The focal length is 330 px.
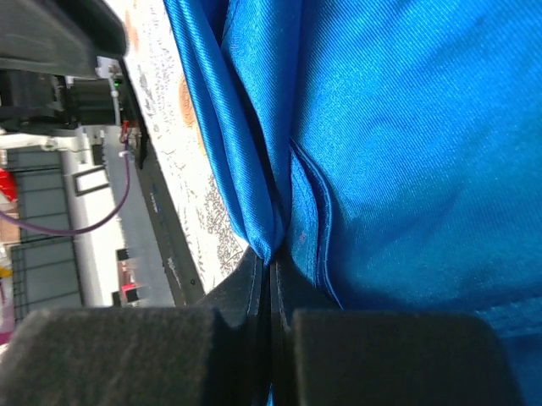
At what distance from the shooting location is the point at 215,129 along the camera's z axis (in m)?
0.123

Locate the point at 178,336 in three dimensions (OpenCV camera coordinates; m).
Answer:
(-0.009, 0.013, 0.032)

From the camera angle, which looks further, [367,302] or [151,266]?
[151,266]

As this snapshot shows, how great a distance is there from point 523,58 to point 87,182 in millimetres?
2861

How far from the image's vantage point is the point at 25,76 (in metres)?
0.364

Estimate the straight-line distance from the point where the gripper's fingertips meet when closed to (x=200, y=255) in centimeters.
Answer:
13.3

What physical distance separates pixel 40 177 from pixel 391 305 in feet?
9.827

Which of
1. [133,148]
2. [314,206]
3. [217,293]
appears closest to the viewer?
[217,293]

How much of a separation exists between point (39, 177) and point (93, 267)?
876mm

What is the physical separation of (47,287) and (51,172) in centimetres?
90.0

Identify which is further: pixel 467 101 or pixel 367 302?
pixel 367 302

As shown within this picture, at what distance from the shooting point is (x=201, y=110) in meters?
0.124

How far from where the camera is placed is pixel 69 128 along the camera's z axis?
0.405 meters

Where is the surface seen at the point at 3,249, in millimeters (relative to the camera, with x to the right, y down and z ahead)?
(-1734, 280, 2131)

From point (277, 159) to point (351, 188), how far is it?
2.8 centimetres

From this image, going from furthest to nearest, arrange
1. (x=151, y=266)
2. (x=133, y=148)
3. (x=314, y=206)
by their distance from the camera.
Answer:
(x=151, y=266) → (x=133, y=148) → (x=314, y=206)

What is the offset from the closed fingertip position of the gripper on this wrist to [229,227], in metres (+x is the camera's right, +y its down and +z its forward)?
(-0.025, -0.007, 0.057)

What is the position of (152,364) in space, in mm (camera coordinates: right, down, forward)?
(-11, 15, 30)

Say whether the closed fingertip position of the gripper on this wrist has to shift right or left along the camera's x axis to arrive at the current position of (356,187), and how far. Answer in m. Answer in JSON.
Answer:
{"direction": "right", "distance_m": 0.027}

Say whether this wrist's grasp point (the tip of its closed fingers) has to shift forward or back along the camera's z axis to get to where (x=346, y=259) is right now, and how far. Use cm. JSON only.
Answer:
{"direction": "back", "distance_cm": 4.1}

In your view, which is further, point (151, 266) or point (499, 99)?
point (151, 266)

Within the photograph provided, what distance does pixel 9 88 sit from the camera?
0.356 meters

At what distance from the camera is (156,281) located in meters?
0.480

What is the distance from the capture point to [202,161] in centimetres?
22.7

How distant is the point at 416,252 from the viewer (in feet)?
0.291

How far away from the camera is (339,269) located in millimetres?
112

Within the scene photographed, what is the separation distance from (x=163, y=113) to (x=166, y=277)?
0.207 meters
